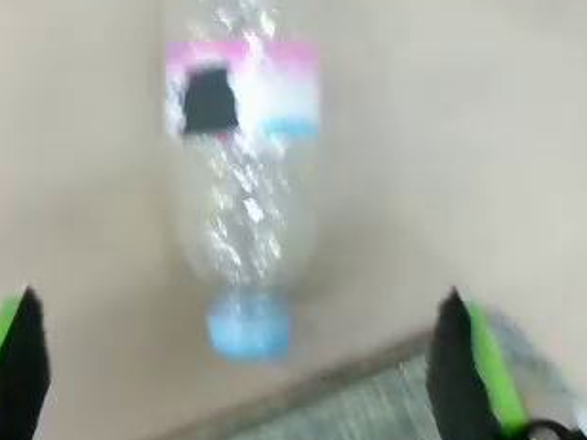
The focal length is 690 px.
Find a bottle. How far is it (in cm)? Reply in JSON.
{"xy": [241, 56], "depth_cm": 23.7}
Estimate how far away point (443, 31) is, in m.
0.277
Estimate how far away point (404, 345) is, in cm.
28.9
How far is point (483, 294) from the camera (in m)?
0.284
